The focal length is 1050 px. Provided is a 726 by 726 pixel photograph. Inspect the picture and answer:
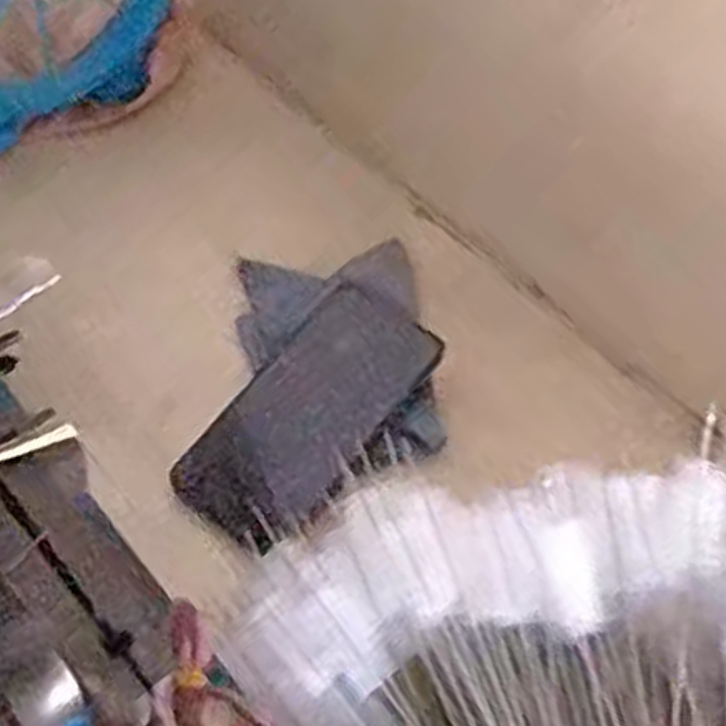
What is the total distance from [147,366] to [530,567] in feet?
0.927

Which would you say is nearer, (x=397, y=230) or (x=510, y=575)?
(x=510, y=575)

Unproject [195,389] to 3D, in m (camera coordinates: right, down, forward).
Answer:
(-0.098, 0.014, 0.610)

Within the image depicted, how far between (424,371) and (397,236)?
4.19 inches

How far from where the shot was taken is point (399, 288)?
2.119 ft

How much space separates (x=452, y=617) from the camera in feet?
1.451

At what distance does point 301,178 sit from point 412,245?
95mm

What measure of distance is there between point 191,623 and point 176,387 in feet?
0.628

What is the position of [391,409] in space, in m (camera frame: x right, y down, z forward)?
(0.014, 0.024, 0.608)

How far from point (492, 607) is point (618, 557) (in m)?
0.052

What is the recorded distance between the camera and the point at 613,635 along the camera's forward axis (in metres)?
0.431

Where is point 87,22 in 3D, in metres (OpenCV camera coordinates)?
(-0.218, -0.268, 0.785)

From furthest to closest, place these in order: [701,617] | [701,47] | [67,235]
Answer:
[67,235] → [701,47] → [701,617]

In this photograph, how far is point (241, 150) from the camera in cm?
73.7

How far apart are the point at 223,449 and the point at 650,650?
0.249 meters

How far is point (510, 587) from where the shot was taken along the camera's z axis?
43.5 cm

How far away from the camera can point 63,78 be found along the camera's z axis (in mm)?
710

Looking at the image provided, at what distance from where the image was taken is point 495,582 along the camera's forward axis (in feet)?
1.432

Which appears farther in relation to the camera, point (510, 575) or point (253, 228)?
point (253, 228)

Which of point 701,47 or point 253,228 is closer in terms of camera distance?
point 701,47

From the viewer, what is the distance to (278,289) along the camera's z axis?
0.659 m

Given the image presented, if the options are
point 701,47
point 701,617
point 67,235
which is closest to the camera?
point 701,617

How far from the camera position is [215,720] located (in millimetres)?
434
